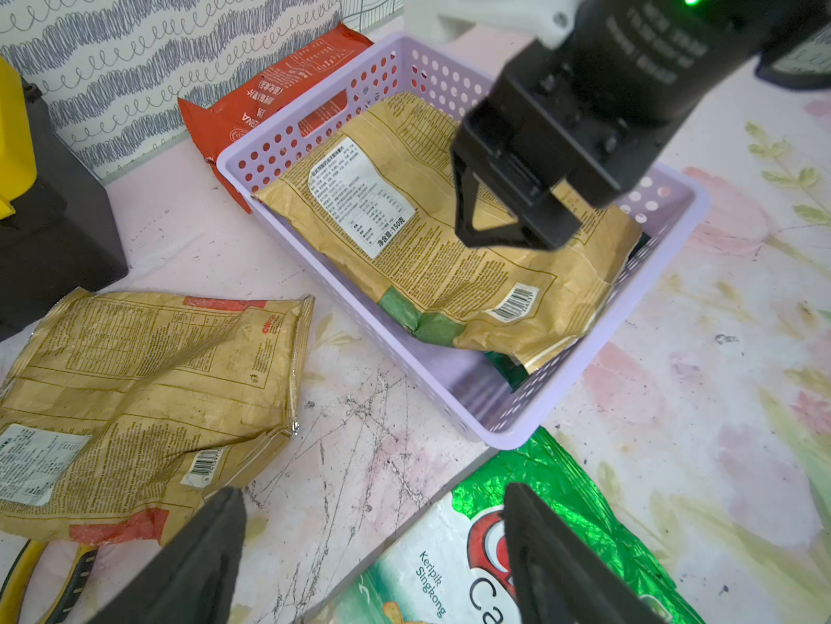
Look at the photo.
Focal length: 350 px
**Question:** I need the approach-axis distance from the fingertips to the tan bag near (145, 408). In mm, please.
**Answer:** 153 mm along the approach axis.

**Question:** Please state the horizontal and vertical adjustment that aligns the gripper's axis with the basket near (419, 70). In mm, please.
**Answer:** To center the basket near (419, 70) on the tool axis, the gripper moves 52 mm to the right and 130 mm up.

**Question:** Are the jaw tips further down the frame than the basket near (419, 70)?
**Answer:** Yes.

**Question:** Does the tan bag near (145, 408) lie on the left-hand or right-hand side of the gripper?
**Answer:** For the tan bag near (145, 408), it's left.

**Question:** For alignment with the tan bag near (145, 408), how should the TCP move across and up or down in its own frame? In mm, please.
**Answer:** Move 182 mm to the left and 107 mm down.

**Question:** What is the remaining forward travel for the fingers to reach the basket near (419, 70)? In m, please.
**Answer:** 0.407 m or so.

